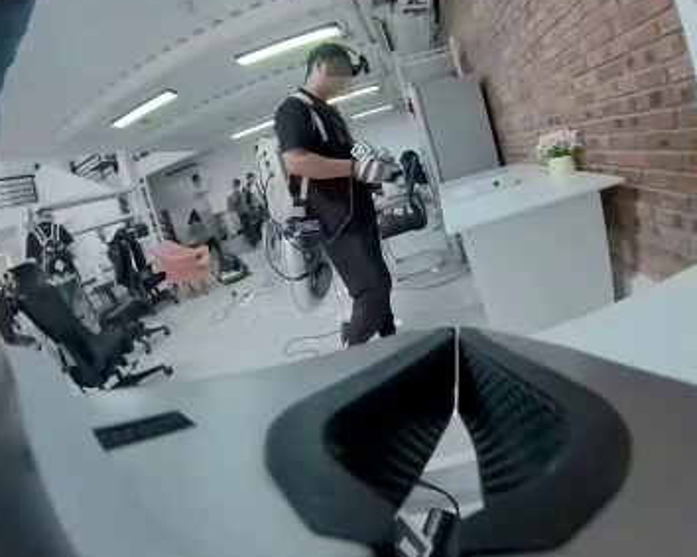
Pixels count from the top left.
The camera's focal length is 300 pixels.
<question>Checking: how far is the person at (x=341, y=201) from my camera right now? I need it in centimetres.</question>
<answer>117.8 centimeters</answer>
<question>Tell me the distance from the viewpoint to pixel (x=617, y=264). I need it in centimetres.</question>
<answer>86.6 centimeters</answer>
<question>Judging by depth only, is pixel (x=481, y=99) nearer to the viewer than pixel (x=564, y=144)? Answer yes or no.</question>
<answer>No</answer>
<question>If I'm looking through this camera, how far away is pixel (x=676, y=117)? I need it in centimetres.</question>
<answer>33.0 centimeters</answer>
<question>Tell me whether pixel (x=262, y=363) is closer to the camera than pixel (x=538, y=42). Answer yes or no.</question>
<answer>No</answer>
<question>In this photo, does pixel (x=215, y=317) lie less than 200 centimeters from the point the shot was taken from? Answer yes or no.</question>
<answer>No</answer>
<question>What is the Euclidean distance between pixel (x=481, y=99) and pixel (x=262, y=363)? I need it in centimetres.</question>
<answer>249.6 centimeters</answer>
